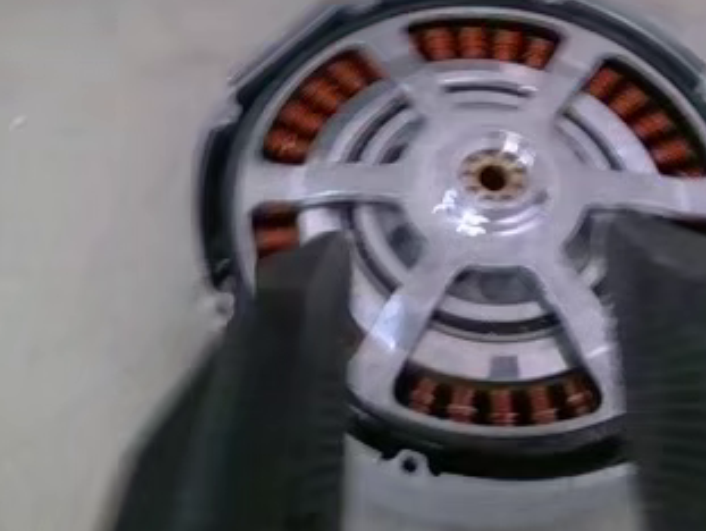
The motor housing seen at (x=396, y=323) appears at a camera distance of one hundred twenty-two millimetres.
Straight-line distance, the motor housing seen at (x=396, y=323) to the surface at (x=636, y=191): forty-two millimetres.
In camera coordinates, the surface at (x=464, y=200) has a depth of one hundred twenty-nine millimetres.
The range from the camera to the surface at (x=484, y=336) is one hundred twenty-two millimetres.
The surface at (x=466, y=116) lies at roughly one hundred thirty-seven millimetres from the camera.
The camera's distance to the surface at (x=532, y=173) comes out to one hundred thirty-one millimetres.
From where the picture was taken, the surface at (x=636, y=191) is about one hundred thirty millimetres away.
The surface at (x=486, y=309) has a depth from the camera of one hundred twenty-three millimetres.
